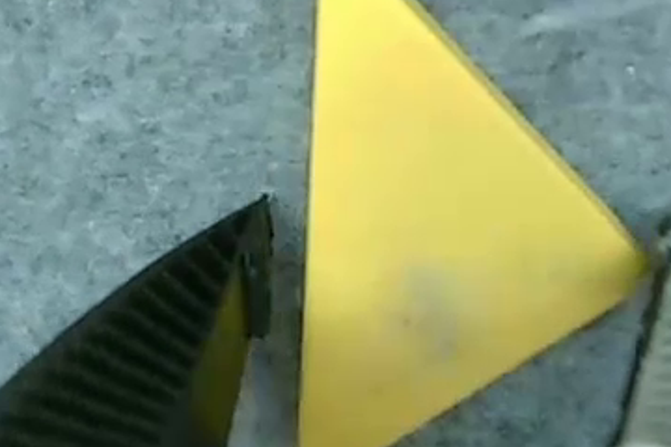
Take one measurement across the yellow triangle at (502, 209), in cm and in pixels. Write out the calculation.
Actual span ≈ 4.2 cm
Opposite edges: (311, 201), (612, 215)
Span in the image = √((612 - 311)² + (215 - 201)²) = 301 px
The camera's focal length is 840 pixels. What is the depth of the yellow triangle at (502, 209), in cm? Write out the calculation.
Distance from the camera = focal length × actual span / span in the image = 840 × 4.2 / 301 = 11.7 cm
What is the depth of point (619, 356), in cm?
13.6
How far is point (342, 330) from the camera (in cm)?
12.8
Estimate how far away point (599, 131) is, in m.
0.118
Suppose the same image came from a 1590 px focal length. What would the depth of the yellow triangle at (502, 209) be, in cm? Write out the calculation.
Distance from the camera = focal length × actual span / span in the image = 1590 × 4.2 / 301 = 22.2 cm
